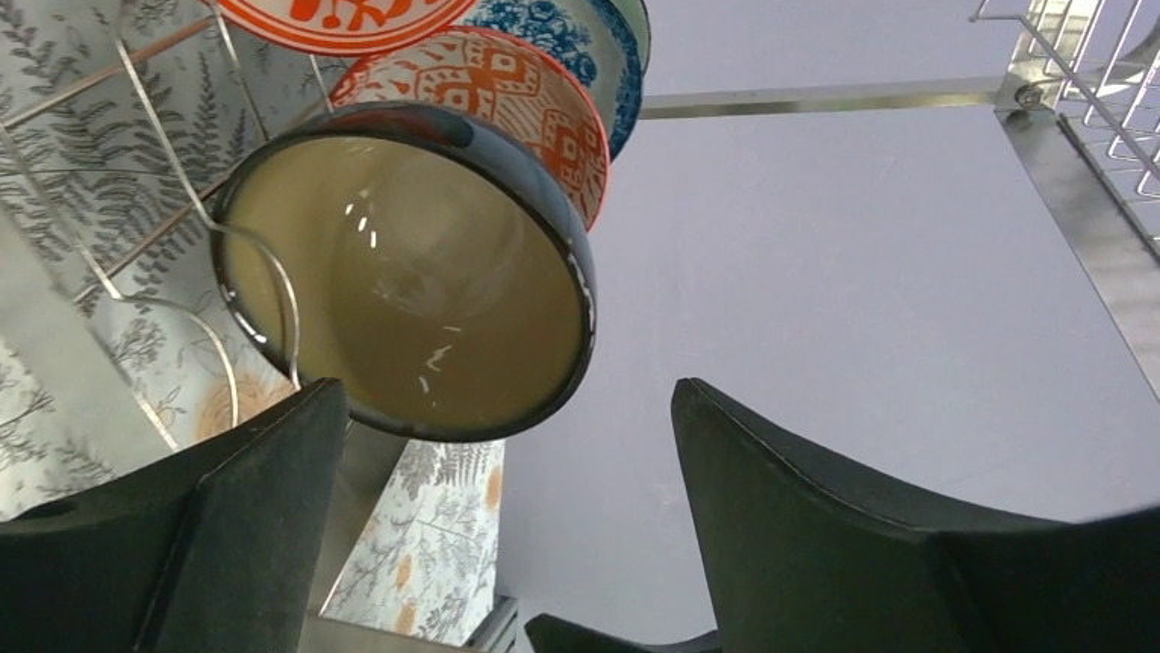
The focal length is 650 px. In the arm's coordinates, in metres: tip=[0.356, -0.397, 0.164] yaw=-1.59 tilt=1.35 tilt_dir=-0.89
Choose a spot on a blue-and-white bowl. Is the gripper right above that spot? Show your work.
Blue-and-white bowl: at (542, 5)
Going straight down, the gripper lands at: (29, 333)
Error right in the picture ≈ 0.204 m
Error up in the picture ≈ 0.129 m
Picture right, in the arm's axes = (cos(yaw), sin(yaw)) = (cos(-1.59), sin(-1.59)) = (-0.019, -1.000)
Picture up, in the arm's axes = (-sin(yaw), cos(yaw)) = (1.000, -0.019)
Move = error right · picture right + error up · picture up = 0.204 · (-0.019, -1.000) + 0.129 · (1.000, -0.019) = (0.125, -0.206) m
Target = tip + move = (0.356, -0.397) + (0.125, -0.206) = (0.481, -0.603) m
Distance to move = √(0.125² + (-0.206)²) = 0.241 m
Lined up (within 0.02 m)? 0.241 ≥ 0.02, so no
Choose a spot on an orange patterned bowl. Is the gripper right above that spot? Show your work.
Orange patterned bowl: at (476, 71)
Going straight down, the gripper lands at: (29, 333)
Error right in the picture ≈ 0.138 m
Error up in the picture ≈ 0.089 m
Picture right, in the arm's axes = (cos(yaw), sin(yaw)) = (cos(-1.59), sin(-1.59)) = (-0.019, -1.000)
Picture up, in the arm's axes = (-sin(yaw), cos(yaw)) = (1.000, -0.019)
Move = error right · picture right + error up · picture up = 0.138 · (-0.019, -1.000) + 0.089 · (1.000, -0.019) = (0.086, -0.140) m
Target = tip + move = (0.356, -0.397) + (0.086, -0.140) = (0.442, -0.537) m
Distance to move = √(0.086² + (-0.140)²) = 0.164 m
Lined up (within 0.02 m)? 0.164 ≥ 0.02, so no
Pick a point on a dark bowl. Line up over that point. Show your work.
Dark bowl: at (520, 364)
Going straight down, the gripper lands at: (29, 333)
Error right in the picture ≈ 0.062 m
Error up in the picture ≈ -0.016 m
Picture right, in the arm's axes = (cos(yaw), sin(yaw)) = (cos(-1.59), sin(-1.59)) = (-0.019, -1.000)
Picture up, in the arm's axes = (-sin(yaw), cos(yaw)) = (1.000, -0.019)
Move = error right · picture right + error up · picture up = 0.062 · (-0.019, -1.000) + (-0.016) · (1.000, -0.019) = (-0.017, -0.062) m
Target = tip + move = (0.356, -0.397) + (-0.017, -0.062) = (0.339, -0.459) m
Distance to move = √((-0.017)² + (-0.062)²) = 0.064 m
Lined up already (within 0.02 m)? 0.064 ≥ 0.02, so no
